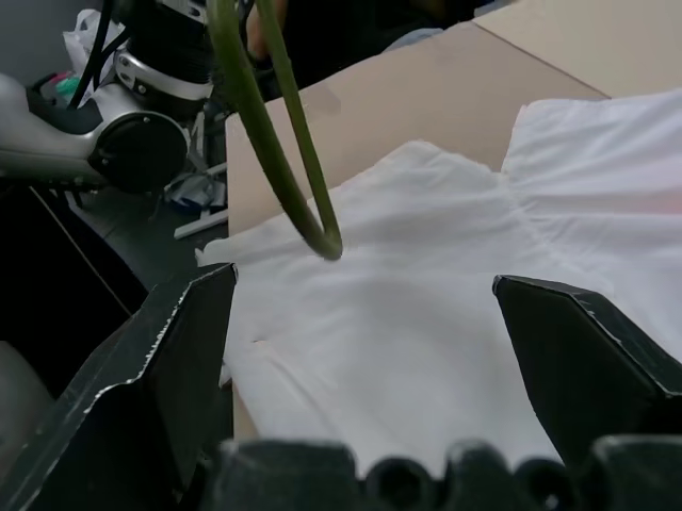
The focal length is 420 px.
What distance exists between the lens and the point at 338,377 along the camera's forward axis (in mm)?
257

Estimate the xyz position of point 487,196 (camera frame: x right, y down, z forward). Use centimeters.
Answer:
(11.4, -4.2, 32.1)

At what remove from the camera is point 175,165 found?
318mm

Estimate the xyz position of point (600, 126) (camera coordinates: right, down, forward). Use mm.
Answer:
(208, -99, 331)

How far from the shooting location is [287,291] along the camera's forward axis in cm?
32.3

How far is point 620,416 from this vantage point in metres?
0.06

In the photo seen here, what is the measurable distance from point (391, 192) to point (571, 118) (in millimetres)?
163

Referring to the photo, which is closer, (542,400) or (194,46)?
(542,400)

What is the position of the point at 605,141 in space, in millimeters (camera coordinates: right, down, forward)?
(203, -83, 316)

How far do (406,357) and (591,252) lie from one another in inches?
5.17

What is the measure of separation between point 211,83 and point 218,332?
27.0 centimetres

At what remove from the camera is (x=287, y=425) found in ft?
0.80

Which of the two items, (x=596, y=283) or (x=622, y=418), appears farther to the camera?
(x=596, y=283)

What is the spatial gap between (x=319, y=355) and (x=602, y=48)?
1.411 ft

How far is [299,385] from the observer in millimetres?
259

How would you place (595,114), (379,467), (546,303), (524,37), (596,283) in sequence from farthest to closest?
1. (524,37)
2. (595,114)
3. (596,283)
4. (546,303)
5. (379,467)

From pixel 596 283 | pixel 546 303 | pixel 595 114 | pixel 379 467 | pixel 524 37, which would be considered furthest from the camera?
pixel 524 37

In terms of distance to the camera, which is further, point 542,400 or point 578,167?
point 578,167

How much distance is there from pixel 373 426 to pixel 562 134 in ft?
0.91

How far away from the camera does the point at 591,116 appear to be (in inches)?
13.56

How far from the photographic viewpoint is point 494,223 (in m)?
0.30

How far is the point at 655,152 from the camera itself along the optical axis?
290 mm

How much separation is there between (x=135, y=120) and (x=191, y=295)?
10.02 inches
